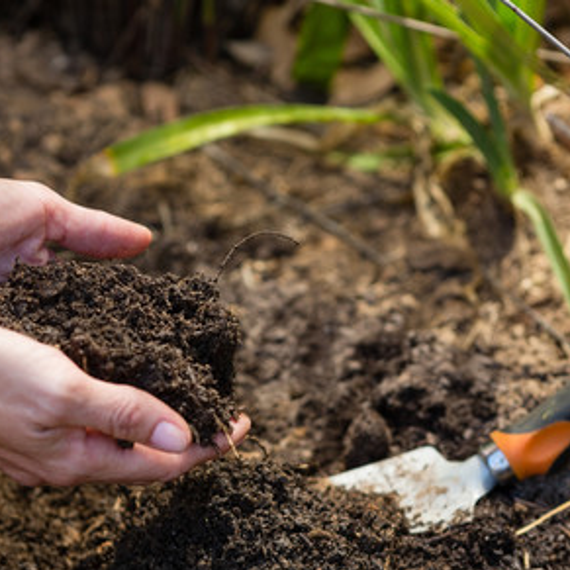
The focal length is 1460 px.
Question: the green leaf @ 218,130, width
Answer: 1.8 centimetres

Question: Is the green leaf @ 218,130 farther from the camera than the soil clump @ 130,332, or is it the other way around?
Answer: the green leaf

